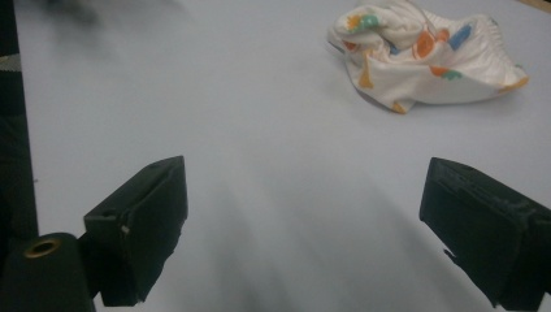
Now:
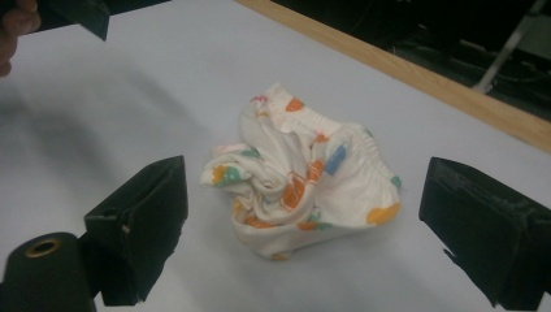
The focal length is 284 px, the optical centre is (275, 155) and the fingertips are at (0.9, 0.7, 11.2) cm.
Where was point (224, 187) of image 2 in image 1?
[354, 37]
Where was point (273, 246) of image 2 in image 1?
[398, 90]
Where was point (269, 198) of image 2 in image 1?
[403, 43]
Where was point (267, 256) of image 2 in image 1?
[387, 104]
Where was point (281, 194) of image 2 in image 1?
[416, 39]
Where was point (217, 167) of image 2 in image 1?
[352, 16]
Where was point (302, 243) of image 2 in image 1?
[426, 95]
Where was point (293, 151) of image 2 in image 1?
[424, 13]
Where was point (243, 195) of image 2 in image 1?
[373, 45]
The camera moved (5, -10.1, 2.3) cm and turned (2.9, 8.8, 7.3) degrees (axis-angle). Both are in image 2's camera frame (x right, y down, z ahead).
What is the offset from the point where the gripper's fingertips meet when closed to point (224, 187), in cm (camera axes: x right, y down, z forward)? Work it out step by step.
Match in image 1: (354, 37)
Lens distortion: small
Corrected for the turn = (354, 37) rotated by (-2.9, -8.8, -7.3) degrees = (294, 50)
Parallax in y = 50 - 187 = -137 px
Pixels from centre = 50 - 155 = -105 px
Depth = (focal length × move down - pixels from centre × move ahead) / parallax = (284 × (-10.1) - (-105) × 2.3) / (-137) = (-2868.4 - (-241.5)) / (-137) = -2626.9 / (-137) = 19.2 cm
Right of the camera = (x - centre x) × depth / focal length = (224 - 275) × 19.2 / 284 = -3.4 cm
Down from the camera = (y - centre y) × depth / focal length = (187 - 155) × 19.2 / 284 = 2.2 cm
From the fingertips = (right, down, depth) - fingertips = (-3.4, 2.2, 19.2) - (0.9, 0.7, 11.2) = (-4.3, 1.5, 8.0) cm
Between the fingers? no
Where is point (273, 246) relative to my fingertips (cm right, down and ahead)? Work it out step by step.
Match in image 1: (398, 90)
Lens distortion: small
Corrected for the turn = (398, 90) rotated by (-2.9, -8.8, -7.3) degrees = (341, 96)
Parallax in y = 96 - 246 = -150 px
Pixels from centre = 96 - 155 = -59 px
Depth = (focal length × move down - pixels from centre × move ahead) / parallax = (284 × (-10.1) - (-59) × 2.3) / (-150) = (-2868.4 - (-135.7)) / (-150) = -2732.7 / (-150) = 18.2 cm
Right of the camera = (x - centre x) × depth / focal length = (273 - 275) × 18.2 / 284 = -0.1 cm
Down from the camera = (y - centre y) × depth / focal length = (246 - 155) × 18.2 / 284 = 5.8 cm
From the fingertips = (right, down, depth) - fingertips = (-0.1, 5.8, 18.2) - (0.9, 0.7, 11.2) = (-1.0, 5.1, 7.0) cm
Between the fingers? no
